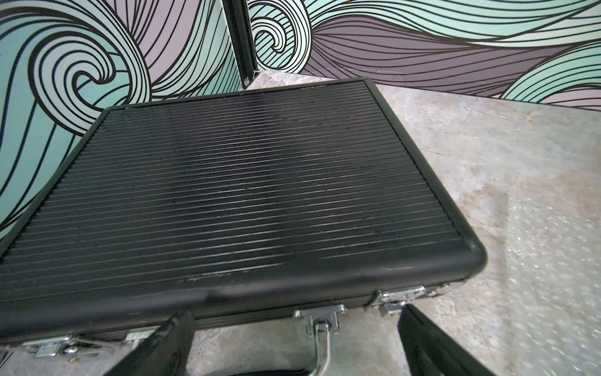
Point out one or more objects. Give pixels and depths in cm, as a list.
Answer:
- closed black case [228, 195]: 15.6 cm

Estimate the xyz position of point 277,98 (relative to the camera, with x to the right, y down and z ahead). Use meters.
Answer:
(-0.021, -0.096, 0.233)

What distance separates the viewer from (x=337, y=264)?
11.9 centimetres

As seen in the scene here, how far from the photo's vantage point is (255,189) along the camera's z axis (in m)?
0.158

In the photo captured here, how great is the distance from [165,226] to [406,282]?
0.152 metres

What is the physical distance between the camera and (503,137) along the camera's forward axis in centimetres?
26.5

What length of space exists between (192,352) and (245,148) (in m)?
0.151

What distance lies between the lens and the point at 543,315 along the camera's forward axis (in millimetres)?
152

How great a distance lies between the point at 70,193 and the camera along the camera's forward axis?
0.167 metres

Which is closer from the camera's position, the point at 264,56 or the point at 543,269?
the point at 543,269

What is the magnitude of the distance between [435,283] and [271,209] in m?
0.105

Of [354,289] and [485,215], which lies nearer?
[354,289]

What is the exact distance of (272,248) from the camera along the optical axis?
0.421 feet

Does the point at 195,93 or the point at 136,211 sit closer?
the point at 136,211

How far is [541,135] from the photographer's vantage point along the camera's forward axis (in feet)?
0.860

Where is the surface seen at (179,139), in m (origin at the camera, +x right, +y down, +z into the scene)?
(-0.112, -0.046, 0.202)

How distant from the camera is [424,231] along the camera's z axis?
0.419 ft

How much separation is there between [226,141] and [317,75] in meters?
0.308
